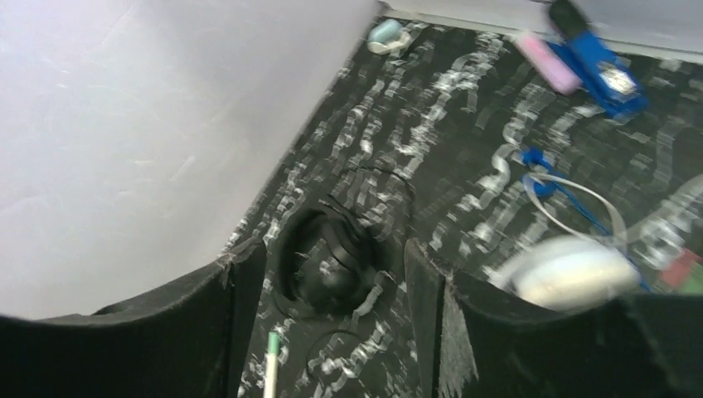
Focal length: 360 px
More than 300 millimeters between the camera and the point at (x=461, y=39)? Answer yes or no.
=> yes
So how far is the point at (x=21, y=35) from the point at (x=350, y=152) in millimetres?
=> Somewhere around 457 millimeters.
Okay, the point at (x=143, y=77) versus the point at (x=539, y=315): which one's closer to the camera?
=> Should be the point at (x=539, y=315).
quick q: the point at (x=536, y=318) farther from cam than the point at (x=21, y=35)? Answer yes or no.
=> no
Report the depth value at the point at (x=350, y=152). I need it in millimetres.
=> Estimated at 604 millimeters.
